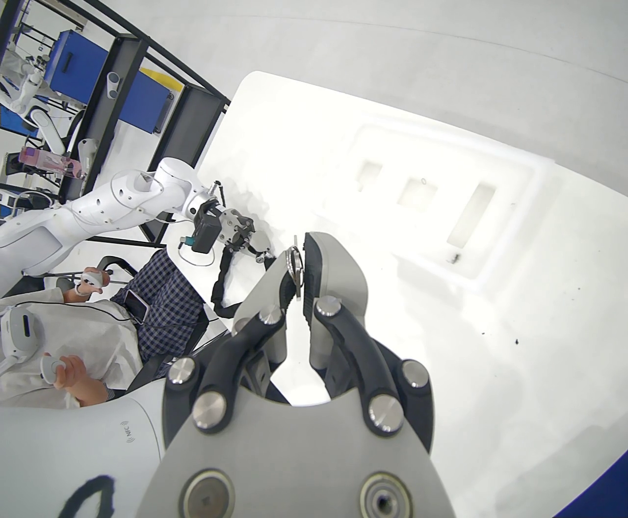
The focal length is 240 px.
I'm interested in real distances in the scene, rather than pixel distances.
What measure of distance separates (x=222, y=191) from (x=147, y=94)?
187.0cm

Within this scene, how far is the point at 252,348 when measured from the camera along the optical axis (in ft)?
0.245

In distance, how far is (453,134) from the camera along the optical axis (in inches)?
13.45

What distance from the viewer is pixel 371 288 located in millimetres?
424

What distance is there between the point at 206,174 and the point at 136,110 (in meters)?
1.695

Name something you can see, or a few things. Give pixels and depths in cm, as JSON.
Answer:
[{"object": "blue cabinet", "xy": [86, 54], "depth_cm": 139.8}]

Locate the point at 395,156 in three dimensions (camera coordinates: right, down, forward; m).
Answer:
(0.153, -0.161, 0.392)

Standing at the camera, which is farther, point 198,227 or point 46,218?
point 46,218

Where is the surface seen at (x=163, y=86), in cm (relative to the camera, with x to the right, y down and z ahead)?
(-110.9, -127.8, 174.4)

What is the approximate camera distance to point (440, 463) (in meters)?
0.342

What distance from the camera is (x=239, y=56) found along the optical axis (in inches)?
60.77

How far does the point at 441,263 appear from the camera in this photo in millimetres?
344

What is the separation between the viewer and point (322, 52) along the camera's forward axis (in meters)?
1.235

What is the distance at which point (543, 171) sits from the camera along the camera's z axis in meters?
0.287

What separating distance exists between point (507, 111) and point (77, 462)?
1.464 m

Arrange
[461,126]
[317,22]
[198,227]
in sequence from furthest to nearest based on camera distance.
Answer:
[317,22]
[461,126]
[198,227]

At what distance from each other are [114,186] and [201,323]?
1.903ft

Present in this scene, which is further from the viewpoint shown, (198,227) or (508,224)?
(198,227)
